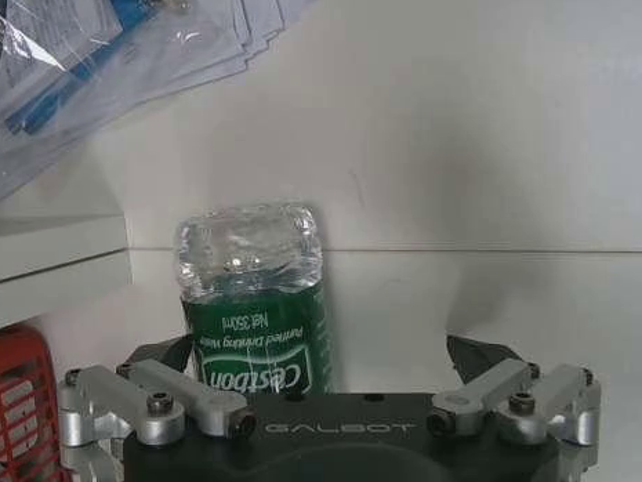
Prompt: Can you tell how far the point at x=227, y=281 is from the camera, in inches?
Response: 8.3 inches.

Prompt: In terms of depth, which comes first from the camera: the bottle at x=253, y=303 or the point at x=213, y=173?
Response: The bottle at x=253, y=303.

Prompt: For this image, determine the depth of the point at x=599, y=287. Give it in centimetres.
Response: 20.3 centimetres.

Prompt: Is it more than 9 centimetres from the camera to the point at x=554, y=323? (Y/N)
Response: Y.

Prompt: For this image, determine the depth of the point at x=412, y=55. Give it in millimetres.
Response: 214 millimetres.

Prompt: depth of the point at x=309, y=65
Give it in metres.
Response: 0.230 metres.

